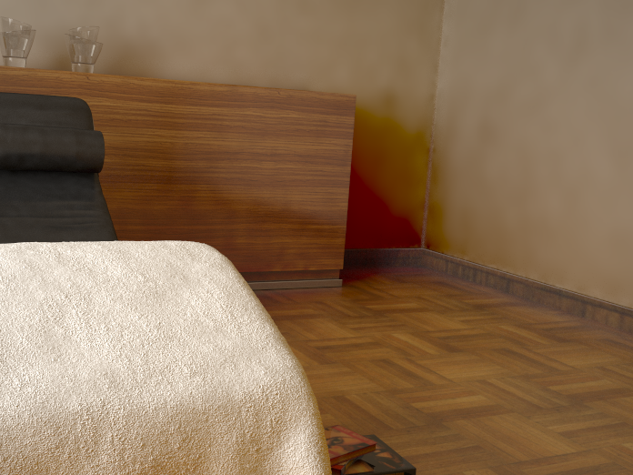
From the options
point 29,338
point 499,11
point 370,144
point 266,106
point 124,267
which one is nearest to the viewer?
point 29,338

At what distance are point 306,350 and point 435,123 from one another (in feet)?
6.88

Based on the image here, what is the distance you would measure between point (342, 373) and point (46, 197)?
1.05m

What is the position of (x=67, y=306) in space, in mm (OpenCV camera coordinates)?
(-409, 113, 1303)

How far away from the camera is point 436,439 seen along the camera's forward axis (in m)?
2.06

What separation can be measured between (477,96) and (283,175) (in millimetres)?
1220

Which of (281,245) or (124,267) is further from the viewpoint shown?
(281,245)

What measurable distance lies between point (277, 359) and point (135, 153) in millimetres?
2063

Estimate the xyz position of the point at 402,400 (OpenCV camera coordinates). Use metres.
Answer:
(0.24, 0.46, 2.33)

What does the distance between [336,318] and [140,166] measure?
3.29ft

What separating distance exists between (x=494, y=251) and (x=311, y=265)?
3.19 ft

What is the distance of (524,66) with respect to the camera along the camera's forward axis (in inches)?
152

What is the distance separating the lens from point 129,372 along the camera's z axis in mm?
1208

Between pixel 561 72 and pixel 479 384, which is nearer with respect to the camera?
pixel 479 384

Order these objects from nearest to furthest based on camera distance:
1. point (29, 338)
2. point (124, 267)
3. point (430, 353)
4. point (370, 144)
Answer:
point (29, 338) < point (124, 267) < point (430, 353) < point (370, 144)

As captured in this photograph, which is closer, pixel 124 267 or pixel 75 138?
pixel 124 267

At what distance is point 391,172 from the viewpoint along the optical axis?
437cm

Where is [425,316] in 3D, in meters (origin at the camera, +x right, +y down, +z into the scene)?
(0.45, 0.32, 3.36)

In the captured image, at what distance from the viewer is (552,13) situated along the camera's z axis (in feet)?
12.1

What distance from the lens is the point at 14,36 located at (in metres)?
2.99

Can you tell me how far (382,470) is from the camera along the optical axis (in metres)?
1.76

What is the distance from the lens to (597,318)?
3.51 meters

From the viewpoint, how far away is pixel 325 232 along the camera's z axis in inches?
146
